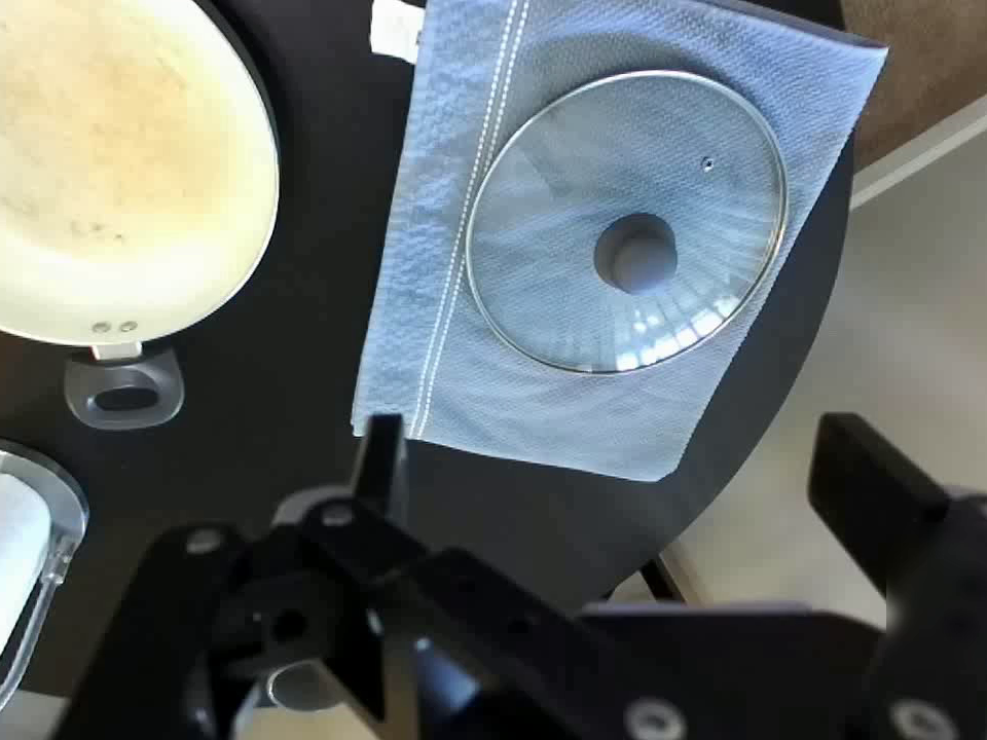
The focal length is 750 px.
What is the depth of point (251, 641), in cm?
11.3
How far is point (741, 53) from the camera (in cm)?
53.8
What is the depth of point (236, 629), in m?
0.107
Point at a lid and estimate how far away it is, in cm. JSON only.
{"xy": [628, 212], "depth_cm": 59.8}
